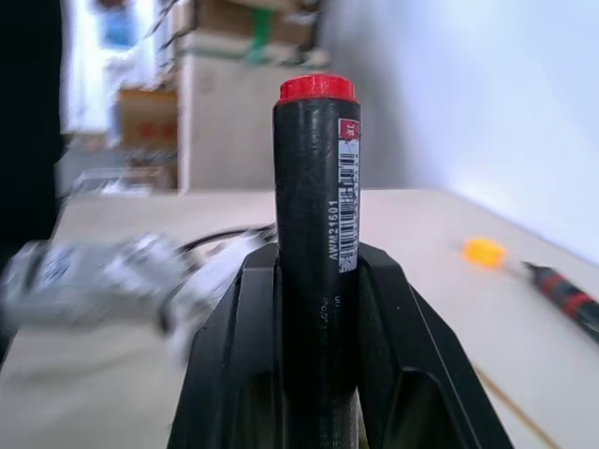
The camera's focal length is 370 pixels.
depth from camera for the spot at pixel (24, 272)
23.8 centimetres
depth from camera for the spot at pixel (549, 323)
41.6 centimetres
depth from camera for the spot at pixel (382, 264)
7.9 centimetres
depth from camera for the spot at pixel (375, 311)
6.8 centimetres
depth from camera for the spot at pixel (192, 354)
6.0 centimetres
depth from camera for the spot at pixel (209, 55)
95.5 centimetres
